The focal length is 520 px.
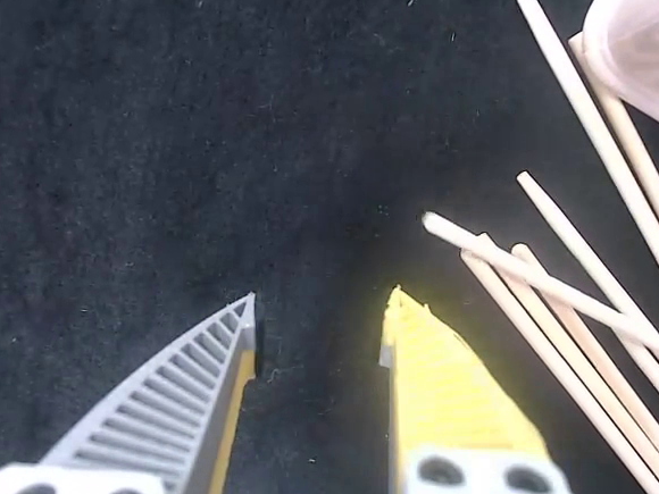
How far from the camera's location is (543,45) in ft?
0.56

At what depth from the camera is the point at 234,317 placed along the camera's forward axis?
4.82 inches

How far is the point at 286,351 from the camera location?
0.587 feet

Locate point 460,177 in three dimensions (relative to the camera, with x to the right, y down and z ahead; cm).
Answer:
(4.4, -2.3, 17.5)

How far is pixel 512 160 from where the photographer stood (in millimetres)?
175

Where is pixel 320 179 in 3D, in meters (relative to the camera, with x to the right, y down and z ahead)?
(-0.003, -0.023, 0.173)

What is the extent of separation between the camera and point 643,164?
6.85 inches

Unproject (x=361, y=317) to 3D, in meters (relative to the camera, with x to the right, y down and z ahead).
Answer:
(0.011, 0.024, 0.179)

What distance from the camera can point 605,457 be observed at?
7.43 inches

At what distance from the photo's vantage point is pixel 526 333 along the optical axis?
182 millimetres

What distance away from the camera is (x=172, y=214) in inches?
6.74

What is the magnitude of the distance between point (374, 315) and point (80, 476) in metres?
0.12

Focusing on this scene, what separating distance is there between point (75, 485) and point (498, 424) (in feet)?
0.21

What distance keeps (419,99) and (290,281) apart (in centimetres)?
7.5

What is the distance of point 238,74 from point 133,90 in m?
0.03

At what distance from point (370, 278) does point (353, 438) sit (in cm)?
5.7

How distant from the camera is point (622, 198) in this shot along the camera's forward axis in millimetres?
178

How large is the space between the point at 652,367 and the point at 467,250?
0.08m
